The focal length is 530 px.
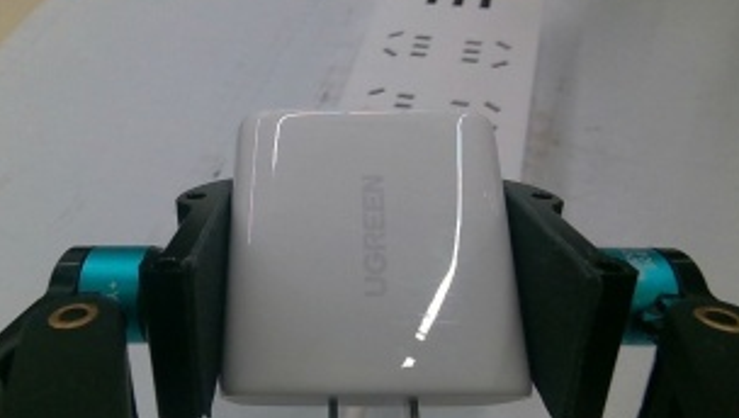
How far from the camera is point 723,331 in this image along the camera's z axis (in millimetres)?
72

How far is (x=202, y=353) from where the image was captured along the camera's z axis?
7.7 centimetres

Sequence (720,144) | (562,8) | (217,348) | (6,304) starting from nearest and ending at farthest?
(217,348) → (6,304) → (720,144) → (562,8)

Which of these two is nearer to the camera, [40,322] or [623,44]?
[40,322]

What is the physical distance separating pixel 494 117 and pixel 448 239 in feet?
0.541

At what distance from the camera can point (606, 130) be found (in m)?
0.277

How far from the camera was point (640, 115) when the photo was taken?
0.282 m

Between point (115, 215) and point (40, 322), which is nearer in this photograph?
point (40, 322)

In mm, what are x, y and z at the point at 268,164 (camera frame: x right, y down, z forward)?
(-19, -8, 98)

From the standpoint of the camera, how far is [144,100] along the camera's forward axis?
1.003ft

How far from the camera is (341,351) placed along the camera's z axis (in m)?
0.085

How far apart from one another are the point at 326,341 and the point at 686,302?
0.171 feet

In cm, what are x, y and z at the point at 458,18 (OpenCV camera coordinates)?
(4.6, -10.1, 28.7)

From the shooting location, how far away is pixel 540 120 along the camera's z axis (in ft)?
0.928

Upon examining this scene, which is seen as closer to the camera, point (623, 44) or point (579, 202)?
point (579, 202)

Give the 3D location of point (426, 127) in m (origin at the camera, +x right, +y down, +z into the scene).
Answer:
(0.010, -0.015, 0.102)

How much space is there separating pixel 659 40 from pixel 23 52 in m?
0.401

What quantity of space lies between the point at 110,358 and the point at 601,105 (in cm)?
28.2

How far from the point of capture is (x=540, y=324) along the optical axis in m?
0.086

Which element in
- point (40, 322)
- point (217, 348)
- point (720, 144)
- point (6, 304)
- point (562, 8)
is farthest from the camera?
point (562, 8)

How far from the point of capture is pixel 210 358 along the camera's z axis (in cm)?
8.1

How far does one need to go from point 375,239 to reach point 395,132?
0.022m

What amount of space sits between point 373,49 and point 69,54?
21.3cm
